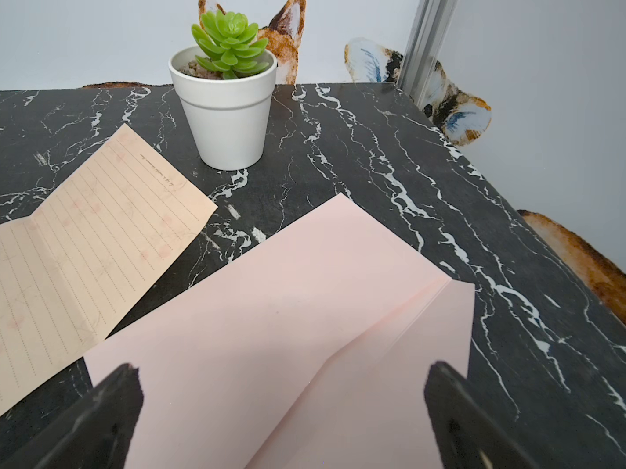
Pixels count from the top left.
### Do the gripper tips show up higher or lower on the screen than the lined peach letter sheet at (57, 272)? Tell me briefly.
In the picture, the gripper tips appear lower than the lined peach letter sheet at (57, 272).

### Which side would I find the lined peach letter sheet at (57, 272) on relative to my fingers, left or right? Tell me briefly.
It's left for the lined peach letter sheet at (57, 272).

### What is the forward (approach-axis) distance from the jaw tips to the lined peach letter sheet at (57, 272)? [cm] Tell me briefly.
Roughly 10.0 cm.

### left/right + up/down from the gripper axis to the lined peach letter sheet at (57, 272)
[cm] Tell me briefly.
You'd move 15.7 cm to the left and 3.9 cm down.

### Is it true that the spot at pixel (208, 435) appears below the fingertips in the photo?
Yes.

